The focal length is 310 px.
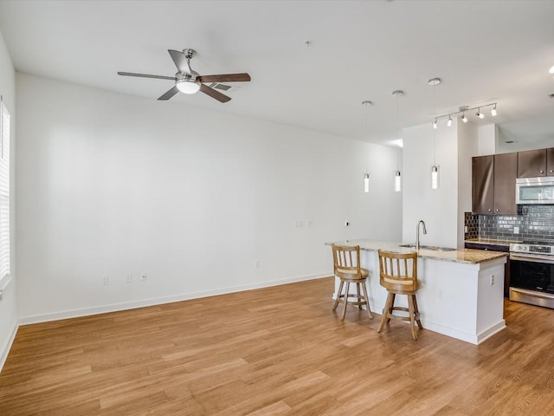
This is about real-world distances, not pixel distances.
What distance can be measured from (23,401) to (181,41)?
3277 mm

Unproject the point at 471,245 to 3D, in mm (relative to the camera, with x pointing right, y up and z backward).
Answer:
(3397, -658, -5496)

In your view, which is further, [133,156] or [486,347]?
[133,156]

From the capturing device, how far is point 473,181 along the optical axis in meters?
5.66

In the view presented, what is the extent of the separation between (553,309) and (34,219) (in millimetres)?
7180

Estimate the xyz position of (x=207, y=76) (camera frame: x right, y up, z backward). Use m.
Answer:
(-0.66, 1.24, -2.98)

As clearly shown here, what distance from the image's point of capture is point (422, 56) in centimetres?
327

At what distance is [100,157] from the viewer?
4.31 metres

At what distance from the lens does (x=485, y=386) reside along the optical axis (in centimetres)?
255

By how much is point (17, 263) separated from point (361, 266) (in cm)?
446

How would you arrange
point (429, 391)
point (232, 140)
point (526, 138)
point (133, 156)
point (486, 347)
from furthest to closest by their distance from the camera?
point (526, 138) > point (232, 140) > point (133, 156) > point (486, 347) > point (429, 391)

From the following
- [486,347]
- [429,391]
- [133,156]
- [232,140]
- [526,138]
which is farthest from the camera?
[526,138]

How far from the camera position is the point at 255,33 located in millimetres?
2883

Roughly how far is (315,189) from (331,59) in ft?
11.2

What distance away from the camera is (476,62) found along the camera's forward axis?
133 inches

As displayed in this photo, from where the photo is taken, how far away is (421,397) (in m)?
2.40

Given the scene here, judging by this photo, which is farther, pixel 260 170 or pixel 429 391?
pixel 260 170

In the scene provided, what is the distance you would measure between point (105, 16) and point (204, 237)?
326 centimetres

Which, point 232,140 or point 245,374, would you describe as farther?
point 232,140

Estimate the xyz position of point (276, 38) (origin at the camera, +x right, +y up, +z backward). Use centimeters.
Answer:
(0, 160, -297)

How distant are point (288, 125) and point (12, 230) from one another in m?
4.53

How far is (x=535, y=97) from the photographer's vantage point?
4.37 metres

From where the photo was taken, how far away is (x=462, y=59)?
3.31m
